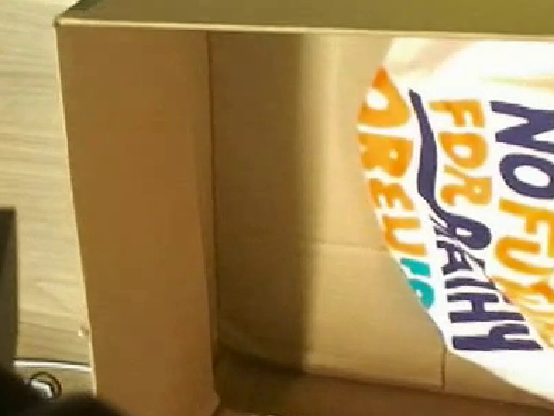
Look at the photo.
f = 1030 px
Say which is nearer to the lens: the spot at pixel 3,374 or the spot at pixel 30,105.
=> It looks like the spot at pixel 3,374 is nearer.
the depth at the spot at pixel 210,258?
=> 77.1 cm from the camera.
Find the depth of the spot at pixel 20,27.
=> It's about 77.2 cm away.
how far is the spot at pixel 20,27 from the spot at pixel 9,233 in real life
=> approx 66.0 cm
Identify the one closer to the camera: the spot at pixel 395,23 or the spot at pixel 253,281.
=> It looks like the spot at pixel 395,23 is nearer.
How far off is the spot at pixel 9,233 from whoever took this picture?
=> That's 14.6 cm.
